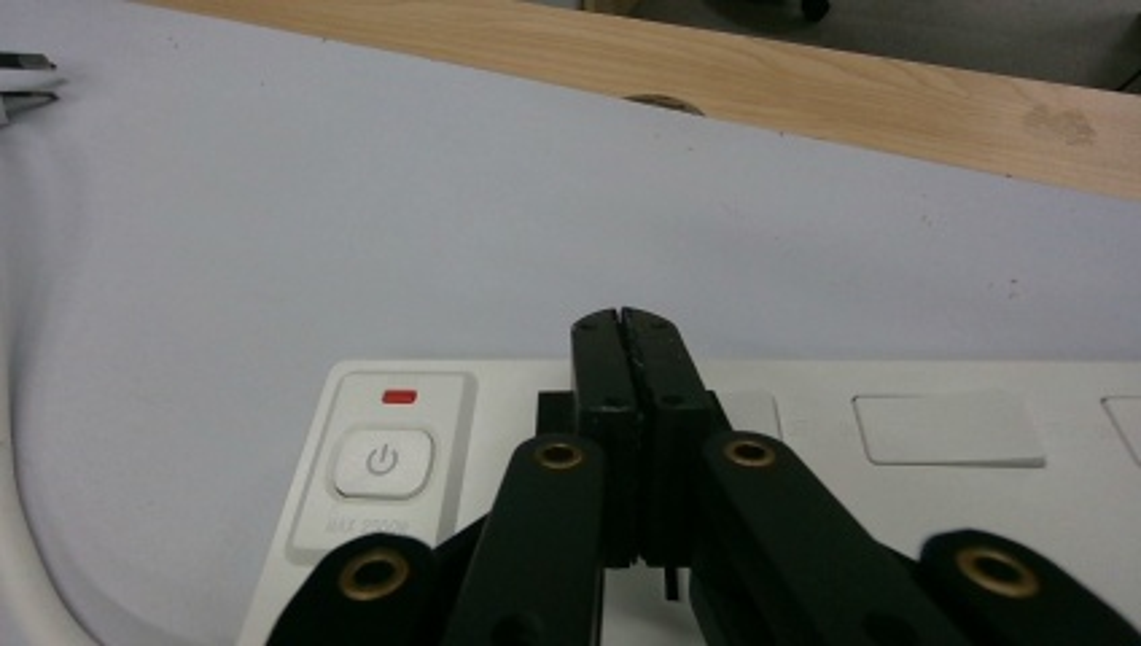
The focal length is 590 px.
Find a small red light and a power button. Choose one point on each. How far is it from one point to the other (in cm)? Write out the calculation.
Small red light: at (394, 397), depth: about 11.6 cm
Power button: at (383, 464), depth: about 10.8 cm
Gap across the image: about 1.1 cm
Depth gap = 11.6 - 10.8 = 0.8 cm
Straight-line distance = sqrt(gap across the image^2 + depth gap^2) = sqrt(1.1^2 + 0.8^2) = 1.4 cm
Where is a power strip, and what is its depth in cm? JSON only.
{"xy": [948, 445], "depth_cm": 10.3}
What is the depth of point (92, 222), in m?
0.197
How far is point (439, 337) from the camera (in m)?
0.157
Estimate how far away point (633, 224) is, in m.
0.178
